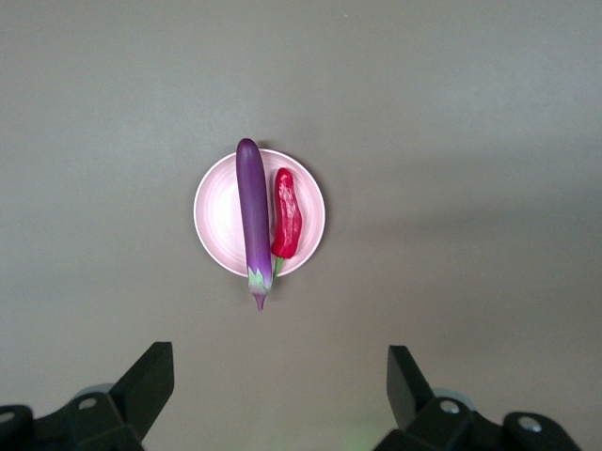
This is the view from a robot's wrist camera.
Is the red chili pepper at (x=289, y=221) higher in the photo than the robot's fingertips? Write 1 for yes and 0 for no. 1.
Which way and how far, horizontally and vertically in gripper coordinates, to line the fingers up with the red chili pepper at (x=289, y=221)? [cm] In the gripper's own frame, pointing the fingers straight at the red chili pepper at (x=289, y=221) calls for a shift of 1 cm left and 4 cm up.
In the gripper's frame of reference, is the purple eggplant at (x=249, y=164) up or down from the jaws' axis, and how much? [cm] The gripper's vertical error to the purple eggplant at (x=249, y=164), expressed in its own frame, is 12 cm up.
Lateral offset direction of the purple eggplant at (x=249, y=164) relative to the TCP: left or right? The purple eggplant at (x=249, y=164)? left.
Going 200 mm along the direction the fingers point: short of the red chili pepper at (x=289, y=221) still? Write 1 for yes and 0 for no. 1
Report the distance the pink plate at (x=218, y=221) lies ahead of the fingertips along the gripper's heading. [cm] 41 cm from the fingertips.
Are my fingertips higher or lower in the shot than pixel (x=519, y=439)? The fingertips are higher in the shot.
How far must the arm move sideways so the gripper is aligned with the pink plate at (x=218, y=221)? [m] 0.12 m left to line up with the pink plate at (x=218, y=221).
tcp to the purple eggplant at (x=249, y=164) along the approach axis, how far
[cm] Roughly 34 cm.
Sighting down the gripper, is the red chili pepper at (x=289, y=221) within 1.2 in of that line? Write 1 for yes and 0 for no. 0
